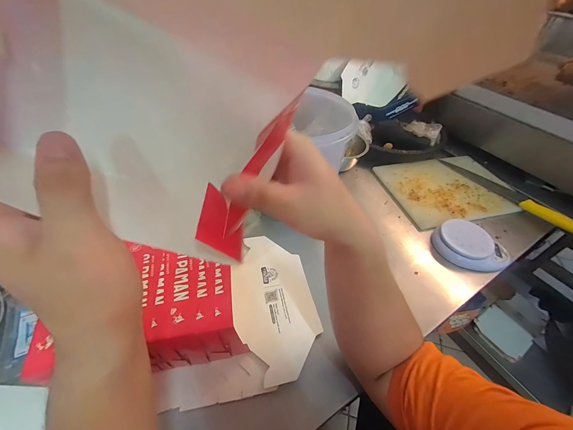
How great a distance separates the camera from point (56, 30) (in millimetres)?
163

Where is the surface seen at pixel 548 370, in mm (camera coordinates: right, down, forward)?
(948, 561, 942)

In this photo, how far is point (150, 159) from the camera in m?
0.21

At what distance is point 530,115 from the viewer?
68.9 centimetres

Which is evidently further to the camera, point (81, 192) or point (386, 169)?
point (386, 169)

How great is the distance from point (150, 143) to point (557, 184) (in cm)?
117.9

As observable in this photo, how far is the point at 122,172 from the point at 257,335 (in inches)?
13.20

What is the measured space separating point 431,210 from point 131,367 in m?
0.68

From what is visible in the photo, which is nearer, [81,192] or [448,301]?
[81,192]

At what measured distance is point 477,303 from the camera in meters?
1.09

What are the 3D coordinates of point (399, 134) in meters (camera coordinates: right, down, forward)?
(0.345, -0.247, 0.797)

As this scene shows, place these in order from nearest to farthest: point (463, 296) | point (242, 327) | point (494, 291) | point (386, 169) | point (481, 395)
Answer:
point (481, 395)
point (242, 327)
point (386, 169)
point (463, 296)
point (494, 291)

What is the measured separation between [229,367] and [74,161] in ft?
1.22

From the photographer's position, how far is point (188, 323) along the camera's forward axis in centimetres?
33.4

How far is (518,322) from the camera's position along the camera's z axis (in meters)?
1.06

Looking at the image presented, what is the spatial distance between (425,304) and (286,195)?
1.16 metres

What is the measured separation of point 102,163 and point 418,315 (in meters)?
1.28

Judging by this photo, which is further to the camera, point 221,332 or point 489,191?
point 489,191

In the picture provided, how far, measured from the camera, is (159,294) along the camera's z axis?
0.36m

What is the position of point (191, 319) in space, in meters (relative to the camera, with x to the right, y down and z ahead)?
(-0.124, 0.135, 0.338)

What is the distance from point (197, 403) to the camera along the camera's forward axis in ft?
1.20

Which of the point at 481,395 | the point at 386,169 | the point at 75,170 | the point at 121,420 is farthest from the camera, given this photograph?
the point at 386,169

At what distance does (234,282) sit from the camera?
1.657 ft
